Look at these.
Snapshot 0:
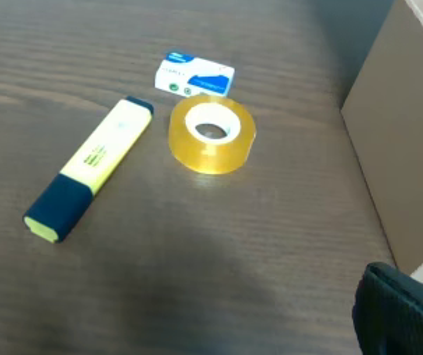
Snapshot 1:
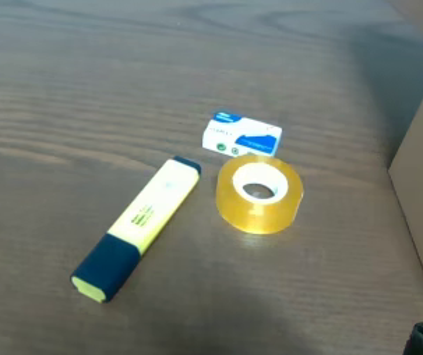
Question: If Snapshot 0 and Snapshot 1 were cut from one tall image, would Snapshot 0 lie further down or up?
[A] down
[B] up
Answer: [A]

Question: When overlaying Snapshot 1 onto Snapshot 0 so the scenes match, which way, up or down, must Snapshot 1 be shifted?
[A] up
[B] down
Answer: [A]

